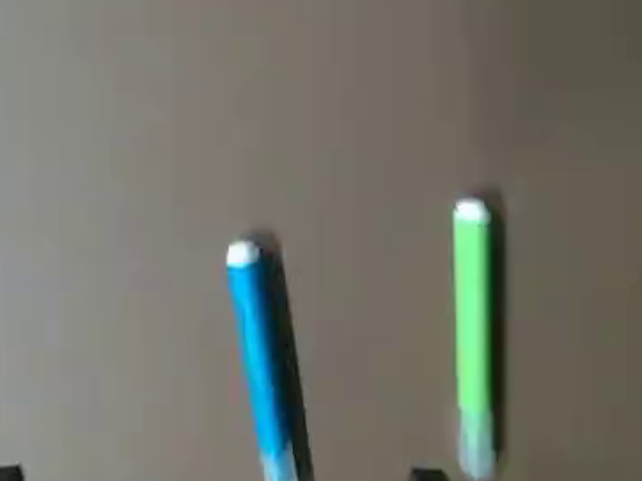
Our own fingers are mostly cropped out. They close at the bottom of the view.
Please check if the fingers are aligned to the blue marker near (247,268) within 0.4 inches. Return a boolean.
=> False
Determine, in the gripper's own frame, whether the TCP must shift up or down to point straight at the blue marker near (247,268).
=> Up.
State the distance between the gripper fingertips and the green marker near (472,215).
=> Roughly 7.0 inches.
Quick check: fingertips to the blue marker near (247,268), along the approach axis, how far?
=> Roughly 5.4 inches.
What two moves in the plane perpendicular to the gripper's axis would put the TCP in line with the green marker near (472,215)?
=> 3.9 inches right, 1.9 inches up.
